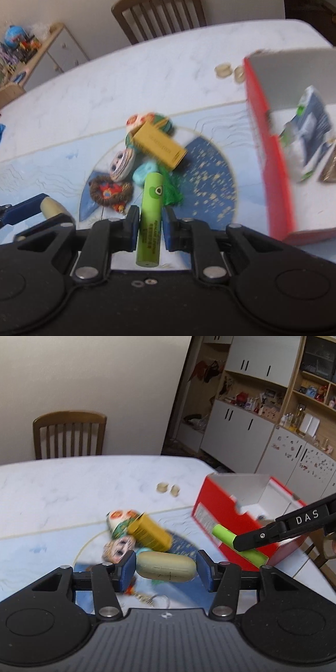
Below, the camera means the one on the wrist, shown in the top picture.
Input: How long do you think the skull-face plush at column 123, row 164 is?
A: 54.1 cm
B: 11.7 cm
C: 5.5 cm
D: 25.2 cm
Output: C
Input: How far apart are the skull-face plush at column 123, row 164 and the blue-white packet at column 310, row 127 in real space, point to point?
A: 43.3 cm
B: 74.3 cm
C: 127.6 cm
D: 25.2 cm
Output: D
